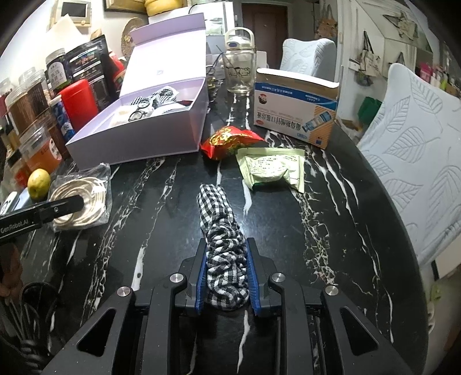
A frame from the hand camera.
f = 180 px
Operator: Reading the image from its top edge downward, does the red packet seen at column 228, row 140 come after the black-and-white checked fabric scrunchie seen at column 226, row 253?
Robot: No.
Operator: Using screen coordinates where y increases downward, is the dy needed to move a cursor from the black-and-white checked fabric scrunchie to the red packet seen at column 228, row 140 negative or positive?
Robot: Negative.
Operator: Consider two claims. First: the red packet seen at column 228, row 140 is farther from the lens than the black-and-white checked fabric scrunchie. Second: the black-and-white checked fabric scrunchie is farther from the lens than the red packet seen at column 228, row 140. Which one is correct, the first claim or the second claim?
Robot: The first claim.
